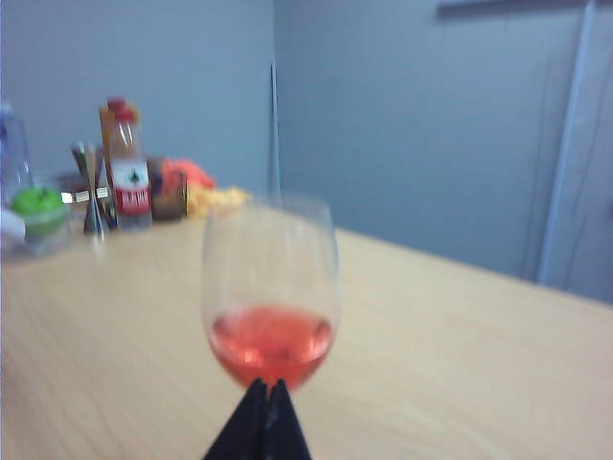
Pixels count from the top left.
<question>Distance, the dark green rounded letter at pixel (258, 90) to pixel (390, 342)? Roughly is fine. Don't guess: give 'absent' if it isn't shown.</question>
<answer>absent</answer>
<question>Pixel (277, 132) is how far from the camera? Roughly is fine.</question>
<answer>It's roughly 267 cm from the lens.</answer>
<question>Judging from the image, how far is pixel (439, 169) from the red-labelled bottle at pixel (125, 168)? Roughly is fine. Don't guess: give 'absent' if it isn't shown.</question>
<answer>It comes to 145 cm.</answer>
